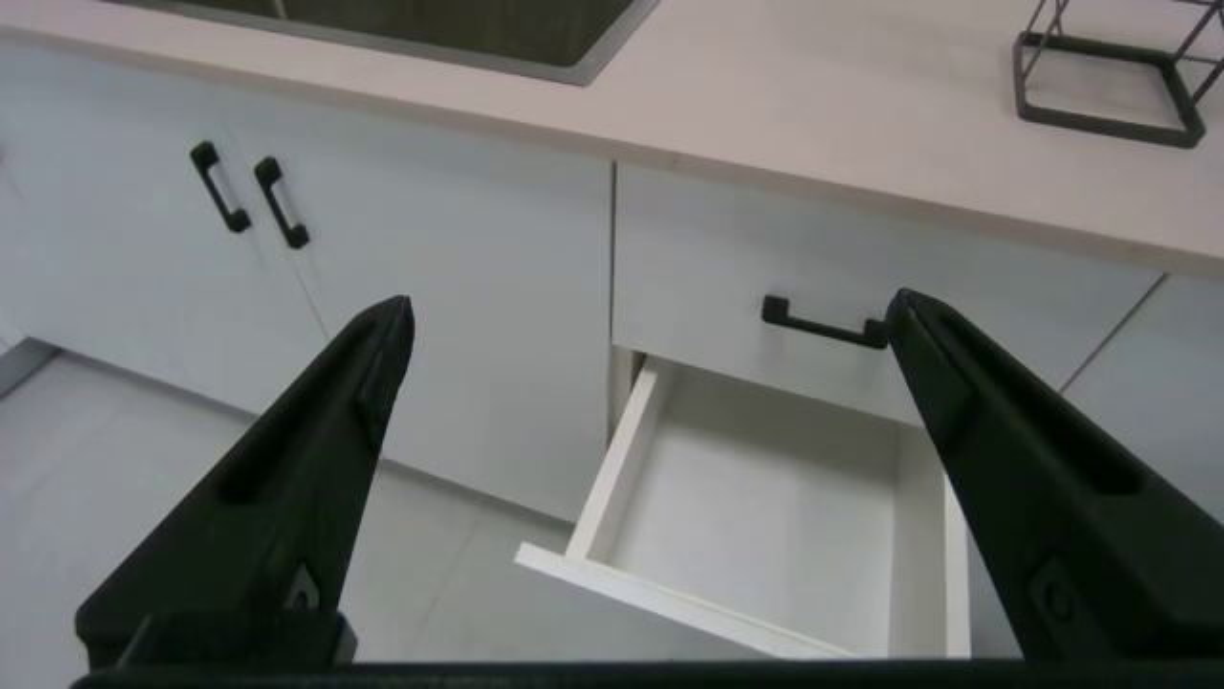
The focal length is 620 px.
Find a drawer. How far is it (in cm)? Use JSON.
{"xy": [771, 529], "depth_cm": 68.7}
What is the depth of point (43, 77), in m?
0.622
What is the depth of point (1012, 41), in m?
0.591
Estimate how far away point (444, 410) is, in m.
0.818
